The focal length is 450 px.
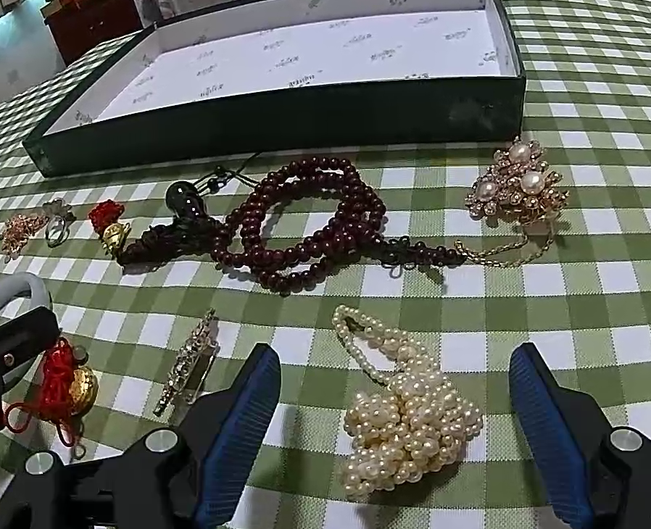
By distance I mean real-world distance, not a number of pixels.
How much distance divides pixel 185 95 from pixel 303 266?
213mm

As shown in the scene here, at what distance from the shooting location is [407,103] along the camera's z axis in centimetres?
19.1

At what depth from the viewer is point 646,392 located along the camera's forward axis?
0.11 m

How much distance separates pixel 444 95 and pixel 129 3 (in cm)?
224.3

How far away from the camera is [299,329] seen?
15.5 centimetres

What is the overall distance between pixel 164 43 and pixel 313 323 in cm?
38.7

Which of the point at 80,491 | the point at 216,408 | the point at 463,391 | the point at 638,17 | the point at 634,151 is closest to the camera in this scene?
the point at 80,491

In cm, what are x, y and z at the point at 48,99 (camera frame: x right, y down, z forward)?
(-35.2, -19.2, 44.8)

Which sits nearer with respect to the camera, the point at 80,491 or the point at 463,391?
the point at 80,491

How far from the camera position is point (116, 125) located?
0.772ft

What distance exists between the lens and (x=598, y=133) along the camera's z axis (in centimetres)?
18.7

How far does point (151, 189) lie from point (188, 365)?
0.12 metres

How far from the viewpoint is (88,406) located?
0.15m

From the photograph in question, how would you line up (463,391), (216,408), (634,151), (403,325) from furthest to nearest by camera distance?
(634,151) → (403,325) → (463,391) → (216,408)

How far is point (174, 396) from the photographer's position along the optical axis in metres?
0.15

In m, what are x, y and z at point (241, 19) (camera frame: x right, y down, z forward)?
(-0.088, -0.228, 0.373)

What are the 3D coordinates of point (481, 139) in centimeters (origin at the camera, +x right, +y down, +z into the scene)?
(7.3, -6.0, 19.9)

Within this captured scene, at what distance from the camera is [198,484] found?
2.74 inches

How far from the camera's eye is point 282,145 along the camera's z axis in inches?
8.98

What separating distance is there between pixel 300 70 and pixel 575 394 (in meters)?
0.28

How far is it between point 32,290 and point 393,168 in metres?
0.19

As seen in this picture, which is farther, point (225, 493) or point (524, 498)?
point (524, 498)

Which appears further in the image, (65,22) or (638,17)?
(65,22)
